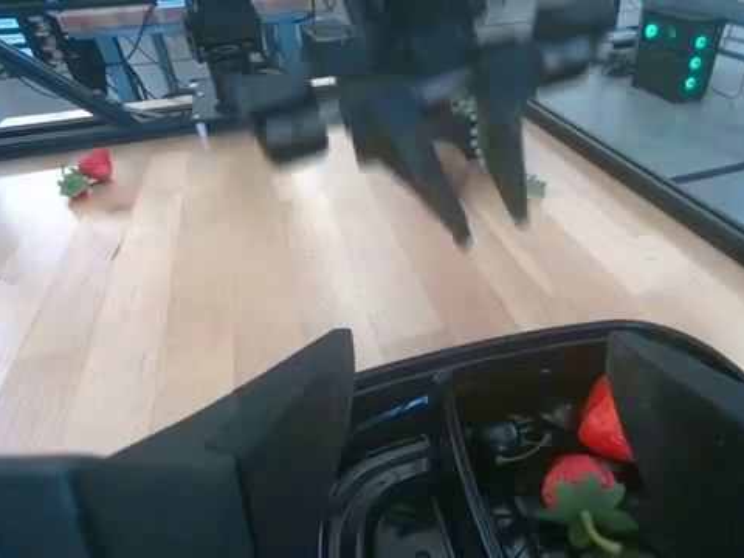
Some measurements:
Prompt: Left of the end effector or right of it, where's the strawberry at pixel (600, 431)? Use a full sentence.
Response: For alignment with the strawberry at pixel (600, 431), the direction of travel is right.

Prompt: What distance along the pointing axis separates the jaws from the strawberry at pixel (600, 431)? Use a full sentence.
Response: Ignoring sideways offset, the strawberry at pixel (600, 431) is ahead of the fingertips along the gripper's axis by 105mm.

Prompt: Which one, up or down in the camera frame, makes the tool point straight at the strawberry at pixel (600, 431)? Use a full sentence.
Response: Per the wrist feed, pointing the jaws at the strawberry at pixel (600, 431) needs a move down.

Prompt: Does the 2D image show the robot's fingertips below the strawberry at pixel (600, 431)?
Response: No.

